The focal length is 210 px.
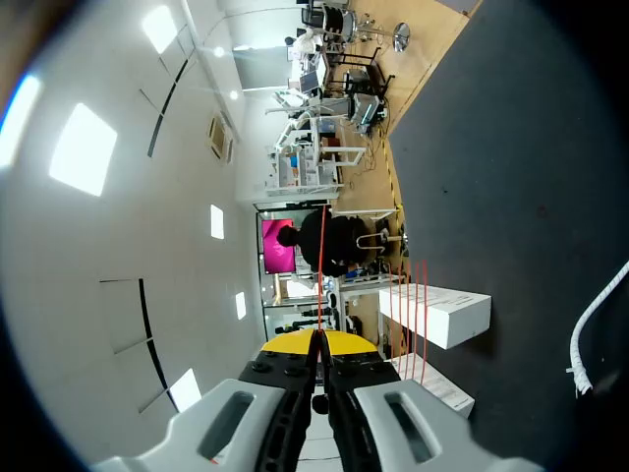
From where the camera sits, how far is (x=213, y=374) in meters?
2.490

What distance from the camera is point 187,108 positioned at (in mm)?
2077

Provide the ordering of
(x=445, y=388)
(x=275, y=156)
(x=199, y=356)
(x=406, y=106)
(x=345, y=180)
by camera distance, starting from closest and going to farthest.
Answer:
(x=445, y=388) < (x=406, y=106) < (x=199, y=356) < (x=345, y=180) < (x=275, y=156)

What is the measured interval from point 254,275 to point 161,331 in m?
4.235

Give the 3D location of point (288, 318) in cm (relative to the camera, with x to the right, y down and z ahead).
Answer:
(-91.4, 225.8, 571.8)

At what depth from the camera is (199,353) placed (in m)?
2.262

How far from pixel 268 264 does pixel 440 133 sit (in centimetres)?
215.2

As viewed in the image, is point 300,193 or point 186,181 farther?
point 300,193

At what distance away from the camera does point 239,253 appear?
4.816m

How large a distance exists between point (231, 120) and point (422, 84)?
410.1cm

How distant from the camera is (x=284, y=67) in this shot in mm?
3974

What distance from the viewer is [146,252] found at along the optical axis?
61.13 inches

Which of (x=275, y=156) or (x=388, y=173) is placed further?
(x=275, y=156)

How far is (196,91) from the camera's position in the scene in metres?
2.186

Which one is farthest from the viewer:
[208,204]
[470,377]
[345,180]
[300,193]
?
[300,193]

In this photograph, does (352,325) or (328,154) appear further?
(328,154)

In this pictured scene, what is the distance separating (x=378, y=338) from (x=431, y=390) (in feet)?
7.364

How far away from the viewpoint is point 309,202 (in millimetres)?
5789

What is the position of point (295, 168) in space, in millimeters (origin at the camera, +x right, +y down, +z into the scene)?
(-577, -1702, 4672)

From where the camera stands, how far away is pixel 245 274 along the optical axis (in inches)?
202.75

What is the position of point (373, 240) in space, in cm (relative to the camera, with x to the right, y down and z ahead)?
(45.6, -0.3, 170.6)

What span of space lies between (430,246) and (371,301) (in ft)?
9.761

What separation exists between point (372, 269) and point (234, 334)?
3.145 meters
